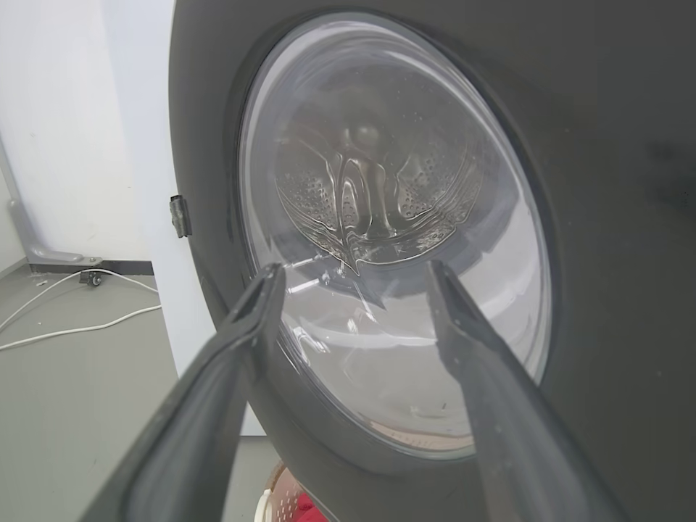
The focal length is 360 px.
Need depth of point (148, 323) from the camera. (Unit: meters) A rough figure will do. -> 0.97
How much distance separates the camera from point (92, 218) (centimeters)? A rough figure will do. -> 107
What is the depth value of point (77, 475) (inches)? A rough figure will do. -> 24
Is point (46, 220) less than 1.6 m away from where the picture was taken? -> Yes.
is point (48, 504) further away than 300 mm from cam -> Yes.
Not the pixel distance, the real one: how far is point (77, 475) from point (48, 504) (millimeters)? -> 53
